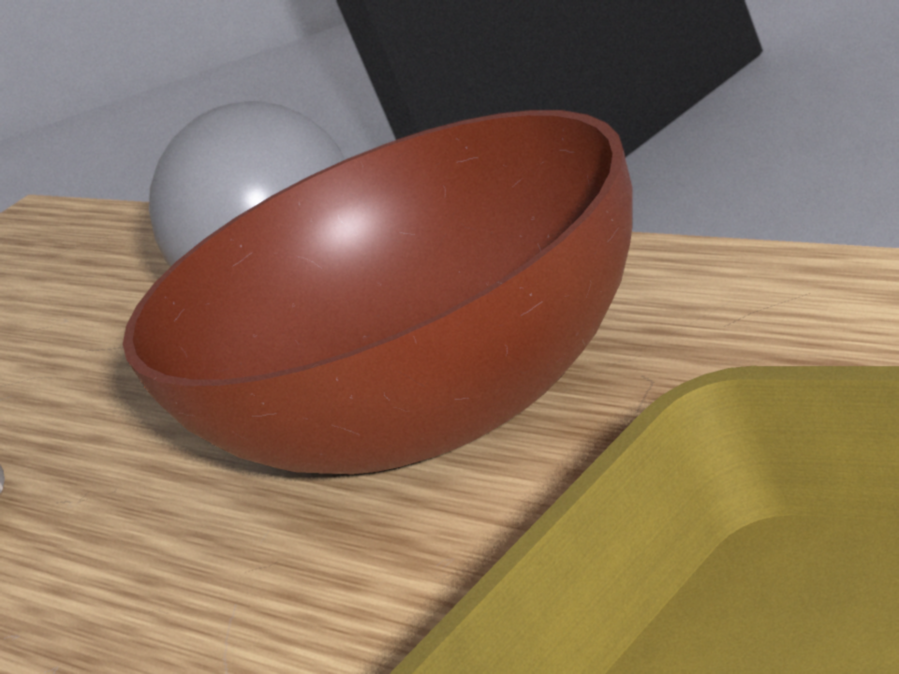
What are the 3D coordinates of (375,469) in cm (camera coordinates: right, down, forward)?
(-1.9, 3.5, 66.9)

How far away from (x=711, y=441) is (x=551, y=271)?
0.271 feet

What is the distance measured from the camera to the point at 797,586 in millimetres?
549

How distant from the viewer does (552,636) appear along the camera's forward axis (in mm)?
535

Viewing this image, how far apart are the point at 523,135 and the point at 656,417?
0.190m

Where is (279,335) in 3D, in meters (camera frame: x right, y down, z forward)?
(-0.050, 0.000, 0.744)

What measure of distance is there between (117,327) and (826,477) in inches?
14.26

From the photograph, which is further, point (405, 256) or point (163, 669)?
point (405, 256)

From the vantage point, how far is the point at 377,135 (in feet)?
9.846

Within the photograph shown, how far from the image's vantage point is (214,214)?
78.4 centimetres

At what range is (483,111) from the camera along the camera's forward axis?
8.190 ft

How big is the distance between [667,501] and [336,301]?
0.692 ft

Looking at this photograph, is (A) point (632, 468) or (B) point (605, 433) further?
(B) point (605, 433)

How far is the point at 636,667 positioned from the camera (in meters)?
0.545

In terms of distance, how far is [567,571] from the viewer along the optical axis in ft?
1.768

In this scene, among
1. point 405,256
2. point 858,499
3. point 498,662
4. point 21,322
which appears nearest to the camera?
point 498,662

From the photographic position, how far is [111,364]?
83.5 cm
